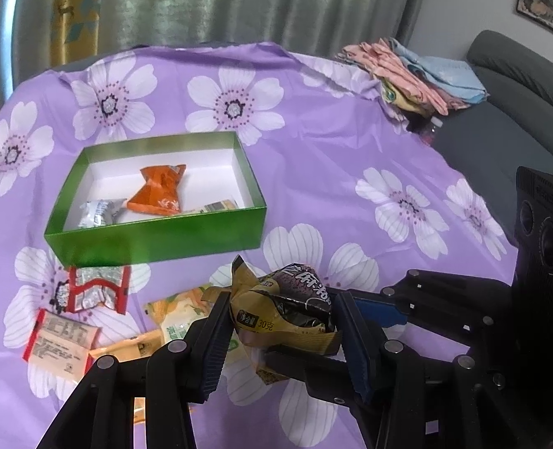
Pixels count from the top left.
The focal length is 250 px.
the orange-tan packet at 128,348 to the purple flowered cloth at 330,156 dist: 19.9 in
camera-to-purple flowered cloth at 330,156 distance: 21.1 in
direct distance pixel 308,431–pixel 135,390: 7.4 in
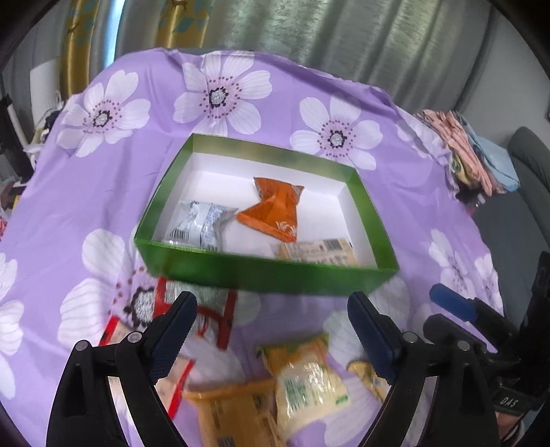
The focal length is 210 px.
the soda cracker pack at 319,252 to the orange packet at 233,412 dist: 8.1 in
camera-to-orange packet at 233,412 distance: 4.8 in
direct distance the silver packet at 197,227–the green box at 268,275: 3.5 in
